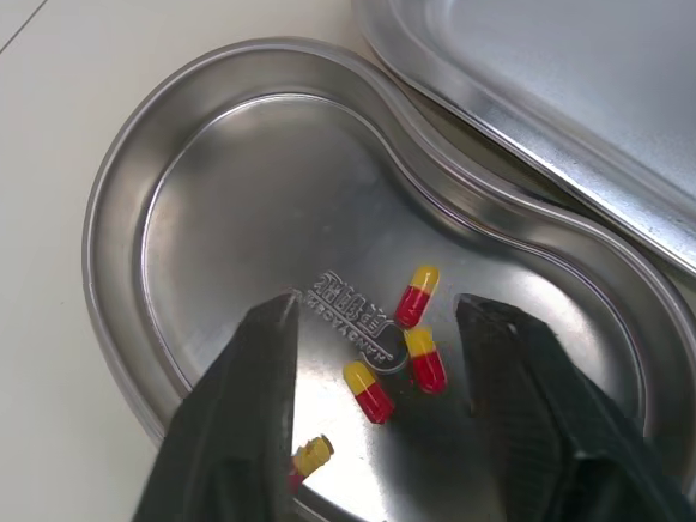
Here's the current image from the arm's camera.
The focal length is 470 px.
Give me the depth of pixel (x=580, y=31).
Options: 154 mm | 106 mm | 223 mm
154 mm
Tell me if pixel (x=630, y=353) is farther away than pixel (x=560, y=34).
Options: Yes | No
No
In the actual world, pixel (x=271, y=268) is how far from pixel (x=597, y=337)?
Options: 157 mm | 97 mm
97 mm
What distance separates pixel (x=271, y=268) from the camera?
Options: 94 mm | 152 mm
152 mm
depth of pixel (x=625, y=99)
Options: 222 mm | 147 mm
147 mm
Could you estimate how far pixel (x=597, y=337) is from the camera?
Options: 31 mm | 127 mm | 63 mm | 15 mm
127 mm
Camera distance of pixel (x=682, y=107)?
Options: 141 mm | 98 mm
141 mm
